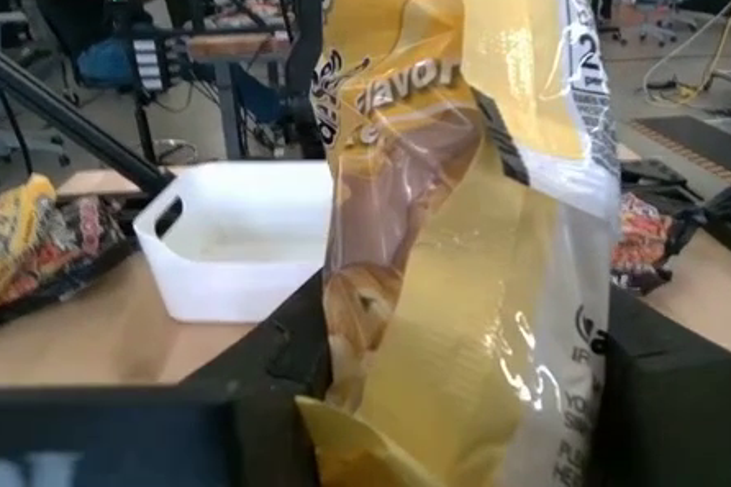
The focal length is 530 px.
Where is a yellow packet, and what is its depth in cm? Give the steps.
Location: (461, 92)
Opposite edges: (334, 188), (618, 198)
Size in the image = √((618 − 334)² + (198 − 188)²) = 284 px
Physical size ≈ 4.3 cm
Distance from the camera = focal length × physical size ÷ size in the image = 530 × 4.3 ÷ 284 = 8.0 cm
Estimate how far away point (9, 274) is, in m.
0.412
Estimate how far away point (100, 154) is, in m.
0.519
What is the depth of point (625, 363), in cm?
6.2
